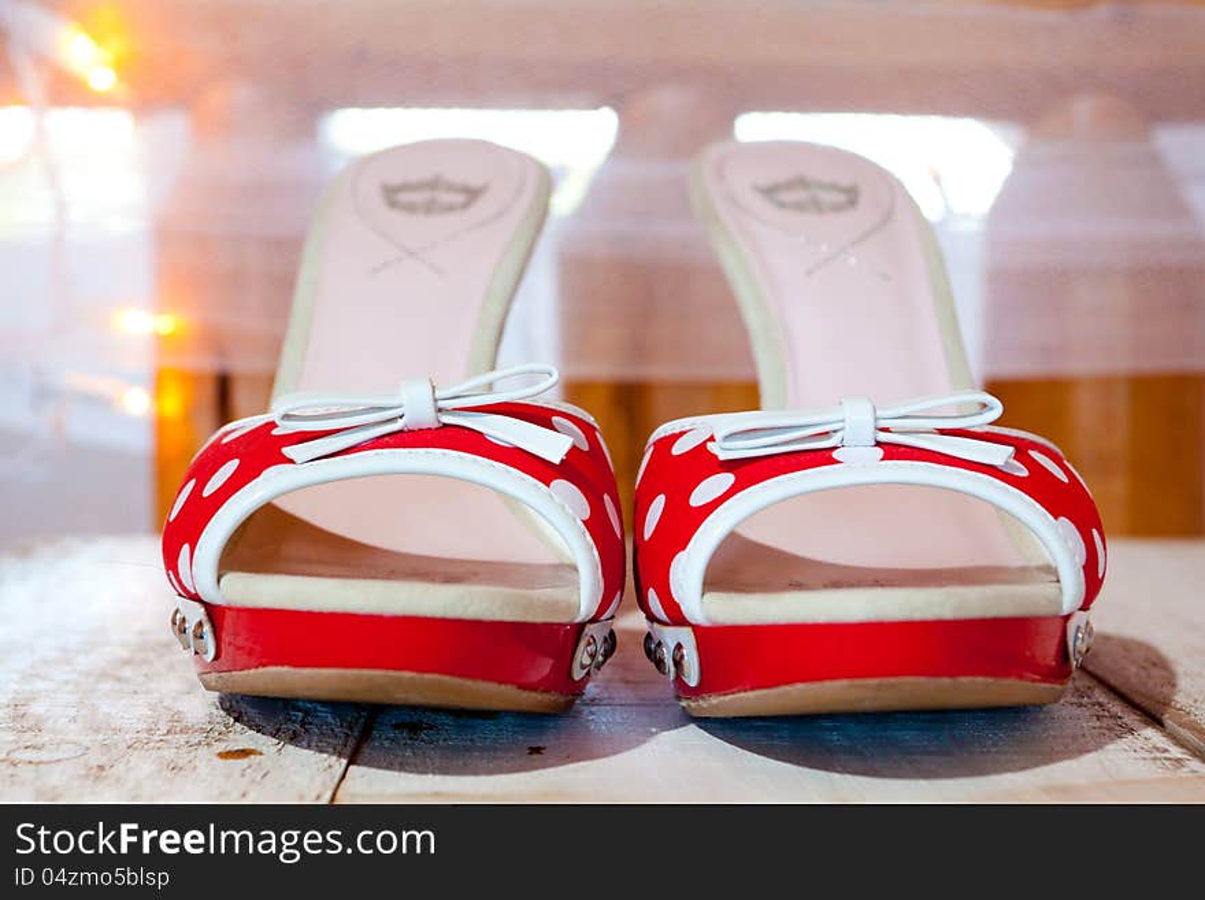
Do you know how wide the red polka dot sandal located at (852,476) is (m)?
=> 0.089 m
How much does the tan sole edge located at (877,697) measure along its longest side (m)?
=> 0.075 m
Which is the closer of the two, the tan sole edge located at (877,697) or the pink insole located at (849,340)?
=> the tan sole edge
